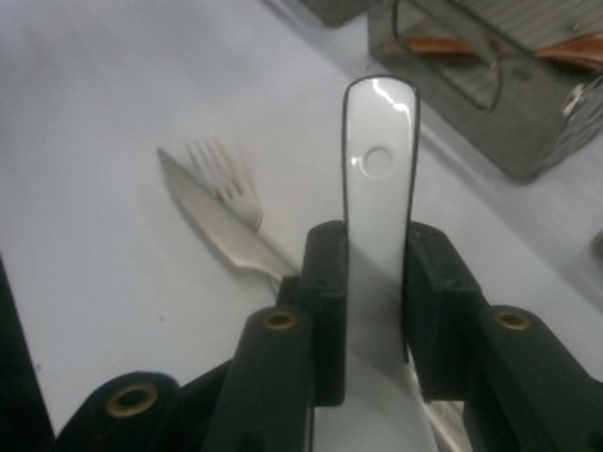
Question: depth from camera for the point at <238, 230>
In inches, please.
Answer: Its depth is about 8.8 in.

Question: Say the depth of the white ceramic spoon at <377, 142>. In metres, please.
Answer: Estimated at 0.082 m.

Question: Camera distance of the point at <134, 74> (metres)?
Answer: It's roughly 0.318 m from the lens.

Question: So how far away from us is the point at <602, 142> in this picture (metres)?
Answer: The depth is 0.228 m.

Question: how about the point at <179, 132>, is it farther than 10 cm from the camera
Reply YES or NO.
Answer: YES

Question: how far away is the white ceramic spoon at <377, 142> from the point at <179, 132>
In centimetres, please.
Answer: It's about 22.6 cm.

